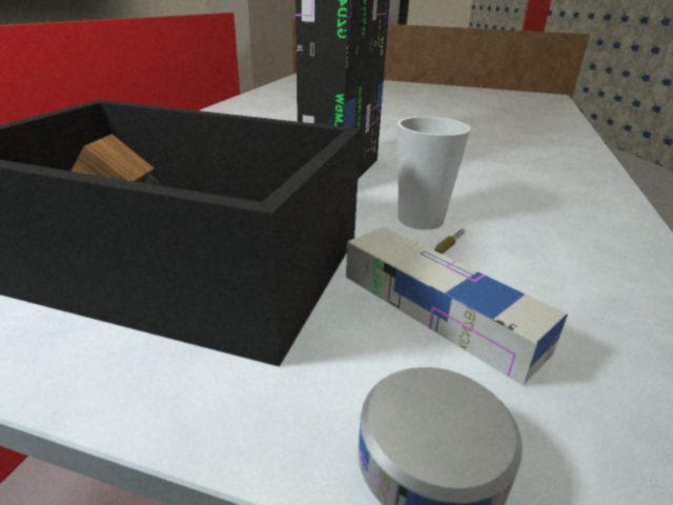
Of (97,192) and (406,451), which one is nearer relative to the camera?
(406,451)

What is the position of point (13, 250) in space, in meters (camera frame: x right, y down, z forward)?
(-0.250, -0.001, 0.345)

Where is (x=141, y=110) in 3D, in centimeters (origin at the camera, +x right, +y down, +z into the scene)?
(-20.6, -14.9, 47.1)

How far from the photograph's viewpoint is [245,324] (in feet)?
1.00

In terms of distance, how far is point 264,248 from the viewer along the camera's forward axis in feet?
0.89

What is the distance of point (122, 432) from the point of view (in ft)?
0.87

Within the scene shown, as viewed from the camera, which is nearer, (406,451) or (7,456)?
(406,451)

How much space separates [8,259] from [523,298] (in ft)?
1.30

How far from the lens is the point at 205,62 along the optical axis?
1333 mm

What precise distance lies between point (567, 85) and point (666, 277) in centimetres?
99.6

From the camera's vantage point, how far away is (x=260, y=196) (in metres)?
0.48

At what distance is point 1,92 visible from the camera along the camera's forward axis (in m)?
0.78

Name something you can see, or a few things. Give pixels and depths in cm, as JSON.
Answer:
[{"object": "can", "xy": [437, 441], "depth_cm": 22.7}, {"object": "box", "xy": [457, 302], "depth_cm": 32.5}, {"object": "cup", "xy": [428, 168], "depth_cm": 46.3}]

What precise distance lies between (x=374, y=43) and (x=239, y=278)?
16.78 inches

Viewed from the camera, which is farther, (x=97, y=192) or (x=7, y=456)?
(x=7, y=456)

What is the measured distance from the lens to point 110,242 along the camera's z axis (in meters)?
0.31

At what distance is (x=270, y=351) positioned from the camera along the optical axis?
0.31 meters

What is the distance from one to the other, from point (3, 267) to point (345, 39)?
393mm
